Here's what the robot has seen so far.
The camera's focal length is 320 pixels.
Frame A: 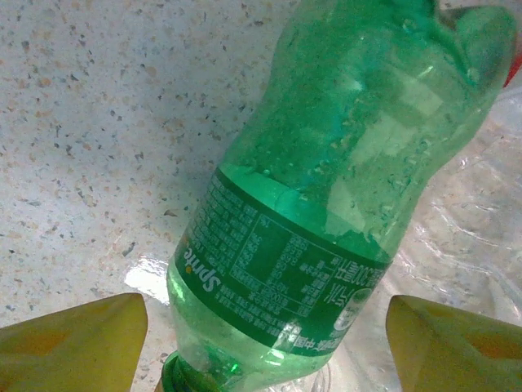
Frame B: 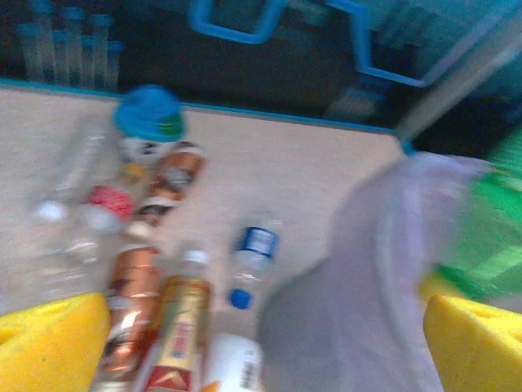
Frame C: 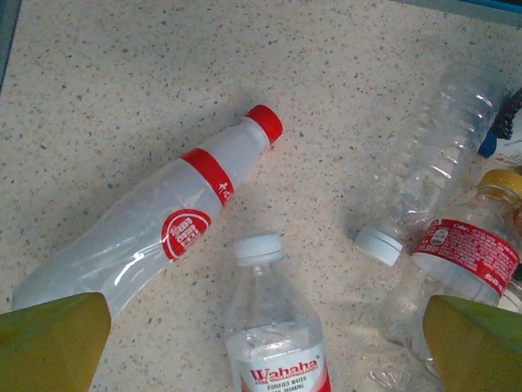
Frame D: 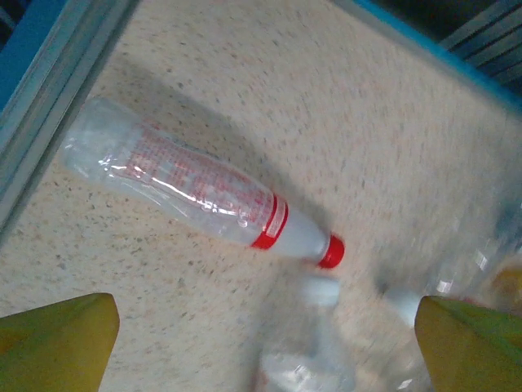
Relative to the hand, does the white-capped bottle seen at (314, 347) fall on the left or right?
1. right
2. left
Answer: 1. right
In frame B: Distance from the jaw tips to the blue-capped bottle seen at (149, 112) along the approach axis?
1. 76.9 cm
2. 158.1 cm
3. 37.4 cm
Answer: 3. 37.4 cm
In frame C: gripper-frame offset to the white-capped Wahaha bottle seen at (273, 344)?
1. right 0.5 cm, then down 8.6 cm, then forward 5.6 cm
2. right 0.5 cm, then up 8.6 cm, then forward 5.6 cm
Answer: 1. right 0.5 cm, then down 8.6 cm, then forward 5.6 cm
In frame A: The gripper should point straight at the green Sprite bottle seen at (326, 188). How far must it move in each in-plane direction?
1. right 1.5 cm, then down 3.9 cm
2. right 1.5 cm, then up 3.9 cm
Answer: 2. right 1.5 cm, then up 3.9 cm
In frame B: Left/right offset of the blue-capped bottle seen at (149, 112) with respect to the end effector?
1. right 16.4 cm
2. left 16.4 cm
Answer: 2. left 16.4 cm
